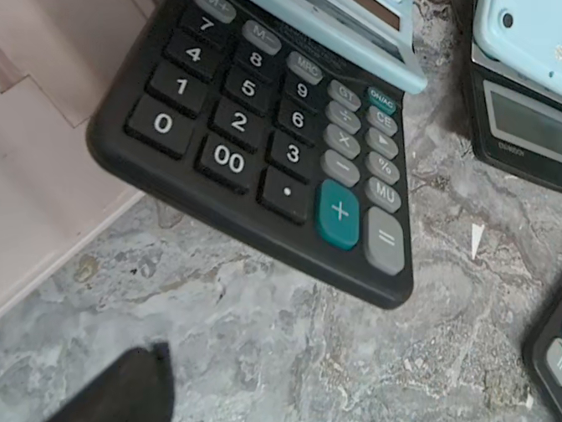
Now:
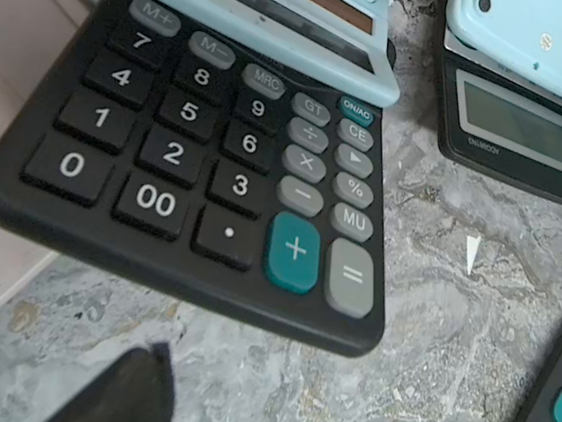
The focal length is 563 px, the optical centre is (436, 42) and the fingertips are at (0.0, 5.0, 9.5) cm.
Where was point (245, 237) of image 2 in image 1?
[300, 197]
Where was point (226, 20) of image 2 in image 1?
[285, 7]
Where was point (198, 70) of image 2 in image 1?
[252, 54]
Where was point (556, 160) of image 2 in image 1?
out of view
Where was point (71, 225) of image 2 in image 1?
[165, 173]
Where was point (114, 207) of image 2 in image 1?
[196, 161]
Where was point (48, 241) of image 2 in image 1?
[144, 185]
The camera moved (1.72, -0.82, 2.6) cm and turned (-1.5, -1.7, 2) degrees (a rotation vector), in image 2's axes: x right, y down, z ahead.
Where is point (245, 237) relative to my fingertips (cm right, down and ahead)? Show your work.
Match in image 1: (300, 197)
Lens distortion: small
With the camera's turn undone = (300, 197) rotated by (1.5, 1.7, -2) degrees = (324, 185)
Shift in x = 324 − 245 = 79 px
Pixels from centre = 324 − 436 = -112 px
Depth = (focal length × move right − pixels from centre × move ahead) ÷ shift = (563 × 1.72 − (-112) × 2.6) ÷ 79 = (968.36 − (-291.2)) ÷ 79 = 1259.56 ÷ 79 = 15.9 cm
Right of the camera ≈ -5.4 cm
Down from the camera ≈ 5.1 cm
Offset = (right, down, depth) − fingertips = (-5.4, 5.1, 15.9) − (0.0, 5.0, 9.5) = (-5.4, 0.1, 6.4) cm
Is that point where the fingertips would close? no
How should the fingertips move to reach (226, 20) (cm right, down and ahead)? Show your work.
Match in image 1: (285, 7)
Lens distortion: small
With the camera's turn undone = (285, 7) rotated by (1.5, 1.7, -2) degrees = (301, -3)
Shift in x = 301 − 226 = 75 px
Pixels from centre = 301 − 436 = -135 px
Depth = (focal length × move right − pixels from centre × move ahead) ÷ shift = (563 × 1.72 − (-135) × 2.6) ÷ 75 = (968.36 − (-351)) ÷ 75 = 1319.36 ÷ 75 = 17.6 cm
Right of the camera = (x − centre x) × depth ÷ focal length = (226 − 436) × 17.6 ÷ 563 = -6.6 cm
Down from the camera = (y − centre y) × depth ÷ focal length = (20 − 42) × 17.6 ÷ 563 = -0.7 cm
Offset = (right, down, depth) − fingertips = (-6.6, -0.7, 17.6) − (0.0, 5.0, 9.5) = (-6.6, -5.7, 8.1) cm
Is that point where the fingertips would close? no
